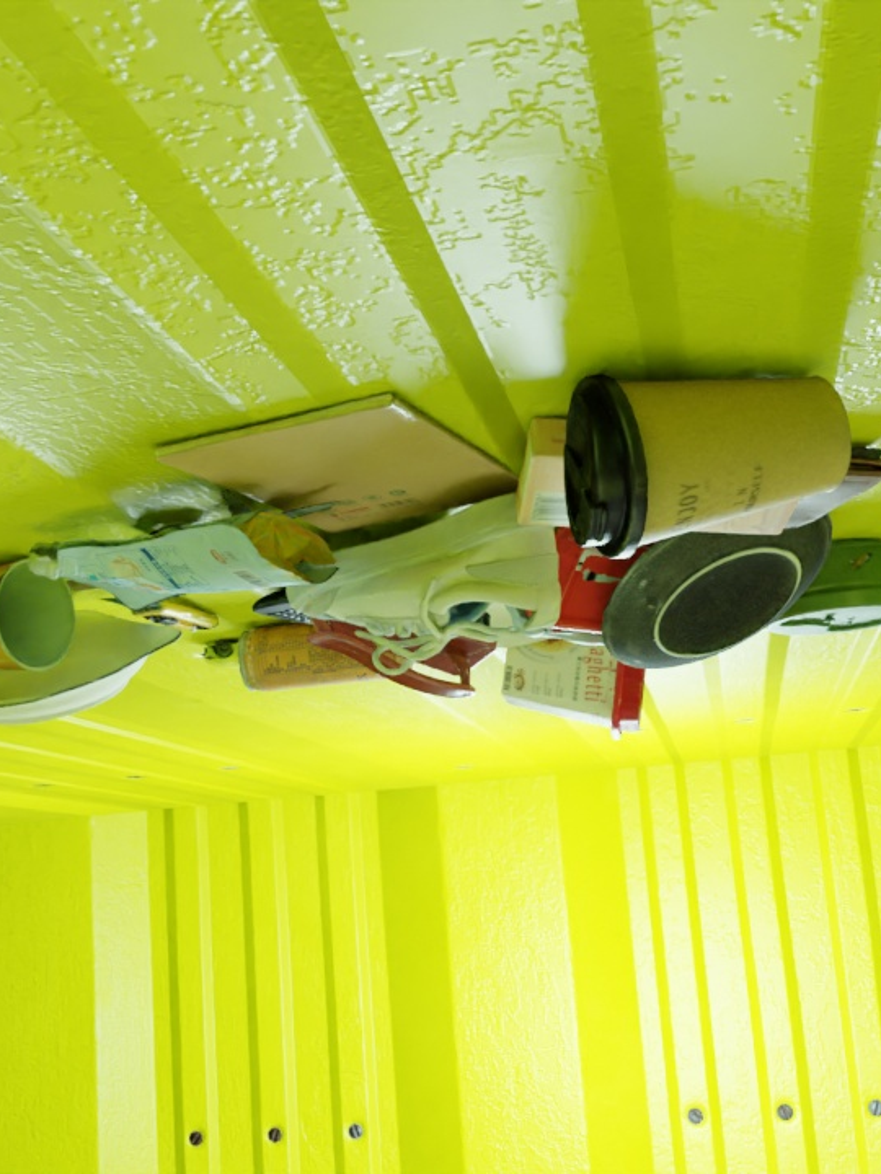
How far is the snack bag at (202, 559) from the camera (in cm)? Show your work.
Edge pixels: (46, 577), (312, 528)
True span parallel to the image plane ≈ 17.0 cm
Span in pixels = √((312 - 46)² + (577 - 528)²) = 270 px
Focal length ≈ 1500 px
Distance from the camera = focal length × true span / span in pixels = 1500 × 17.0 / 270 = 94.4 cm
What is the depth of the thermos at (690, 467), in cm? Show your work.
Edge pixels: (564, 463), (849, 467)
True span parallel to the image plane ≈ 14.5 cm
Span in pixels = √((849 - 564)² + (467 - 463)²) = 285 px
Distance from the camera = focal length × true span / span in pixels = 1500 × 14.5 / 285 = 76.3 cm
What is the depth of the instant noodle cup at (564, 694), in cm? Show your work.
Edge pixels: (505, 657), (643, 700)
True span parallel to the image plane ≈ 13.0 cm
Span in pixels = √((643 - 505)² + (700 - 657)²) = 145 px
Distance from the camera = focal length × true span / span in pixels = 1500 × 13.0 / 145 = 134.5 cm
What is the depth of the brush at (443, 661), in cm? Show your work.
Edge pixels: (310, 625), (495, 648)
True span parallel to the image plane ≈ 14.1 cm
Span in pixels = √((495 - 310)² + (648 - 625)²) = 186 px
Distance from the camera = focal length × true span / span in pixels = 1500 × 14.1 / 186 = 113.7 cm
